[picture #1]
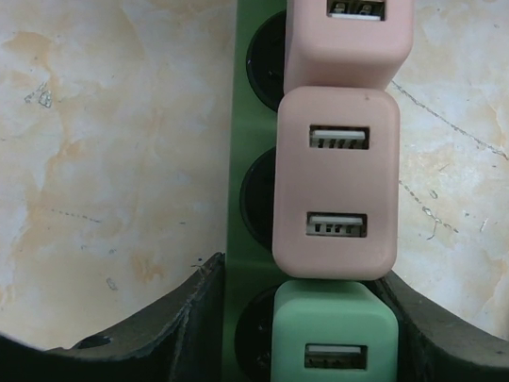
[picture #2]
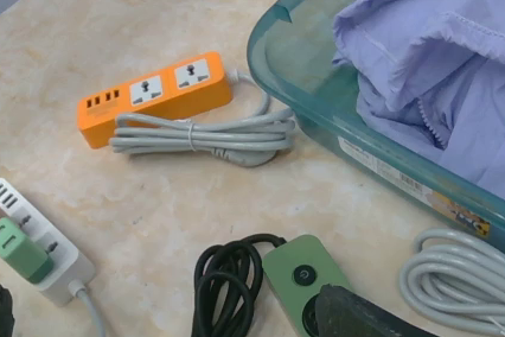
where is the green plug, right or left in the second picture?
left
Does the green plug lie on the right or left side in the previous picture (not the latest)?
right
